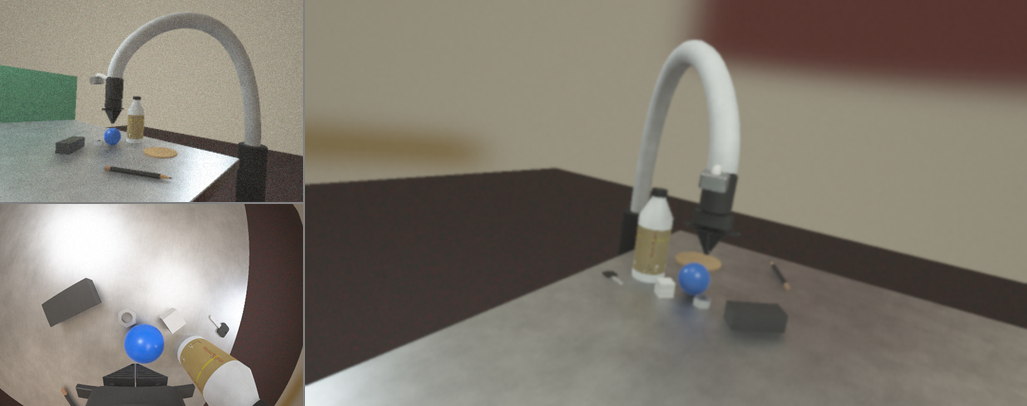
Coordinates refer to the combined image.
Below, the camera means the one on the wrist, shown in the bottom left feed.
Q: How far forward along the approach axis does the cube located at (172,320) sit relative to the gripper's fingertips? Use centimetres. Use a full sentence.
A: In the pointing direction, the distance still to close between the jaws and the cube located at (172,320) is 4.9 cm.
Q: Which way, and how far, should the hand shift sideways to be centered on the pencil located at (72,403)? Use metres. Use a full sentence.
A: The off-center distance of the pencil located at (72,403) from the gripper centerline is 0.143 m left.
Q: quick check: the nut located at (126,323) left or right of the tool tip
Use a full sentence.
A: To grasp the nut located at (126,323), the jaws have to slide left.
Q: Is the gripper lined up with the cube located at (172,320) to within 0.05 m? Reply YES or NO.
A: NO
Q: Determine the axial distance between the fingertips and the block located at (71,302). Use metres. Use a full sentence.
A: The approach-axis offset between the TCP and the block located at (71,302) is 0.044 m.
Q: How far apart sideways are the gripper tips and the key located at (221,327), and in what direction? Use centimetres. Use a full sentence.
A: The horizontal offset in the image from the tool tip to the key located at (221,327) is 16.0 cm right.
